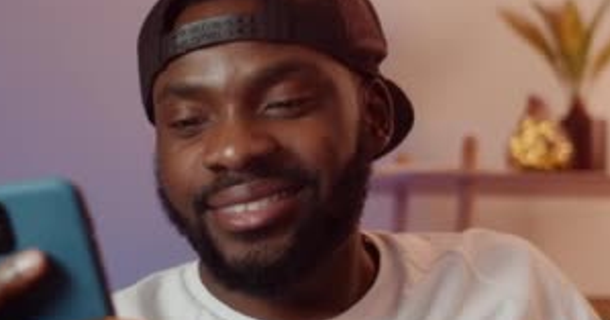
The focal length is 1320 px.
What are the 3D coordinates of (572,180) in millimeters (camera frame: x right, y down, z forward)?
(691, 54, 3489)

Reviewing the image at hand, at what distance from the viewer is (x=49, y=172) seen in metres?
3.30

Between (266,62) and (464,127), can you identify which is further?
(464,127)

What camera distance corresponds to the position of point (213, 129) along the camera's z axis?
1039mm

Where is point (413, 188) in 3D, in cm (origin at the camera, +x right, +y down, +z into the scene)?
(29, 8, 360)

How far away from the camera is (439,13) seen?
12.7 feet

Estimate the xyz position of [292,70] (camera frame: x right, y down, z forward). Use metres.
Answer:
(-0.01, -0.07, 1.05)

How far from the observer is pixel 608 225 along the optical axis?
157 inches

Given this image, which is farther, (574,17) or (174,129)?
(574,17)

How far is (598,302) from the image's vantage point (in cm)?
354

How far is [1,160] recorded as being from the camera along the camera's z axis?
3.24 meters

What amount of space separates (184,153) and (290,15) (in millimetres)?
137

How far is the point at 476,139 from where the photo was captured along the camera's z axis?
384 cm

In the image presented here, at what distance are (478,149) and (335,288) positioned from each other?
280cm

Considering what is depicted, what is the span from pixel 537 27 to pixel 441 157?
17.9 inches

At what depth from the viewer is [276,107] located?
3.43 ft

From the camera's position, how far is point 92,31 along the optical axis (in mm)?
3378

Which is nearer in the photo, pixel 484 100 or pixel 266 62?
pixel 266 62

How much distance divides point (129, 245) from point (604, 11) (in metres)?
1.57

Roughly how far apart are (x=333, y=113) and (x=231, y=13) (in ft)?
0.39

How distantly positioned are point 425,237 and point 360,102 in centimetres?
17
